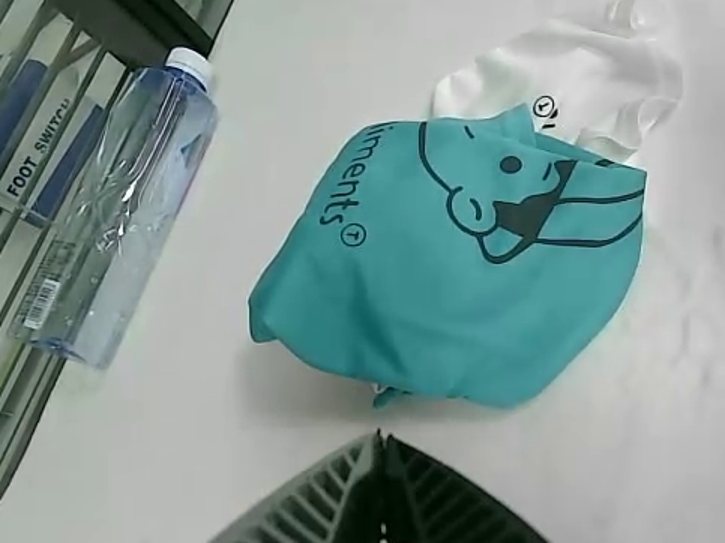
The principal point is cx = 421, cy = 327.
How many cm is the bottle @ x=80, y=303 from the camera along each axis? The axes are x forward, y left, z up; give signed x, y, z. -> (44.3, 22.4, 1.5)
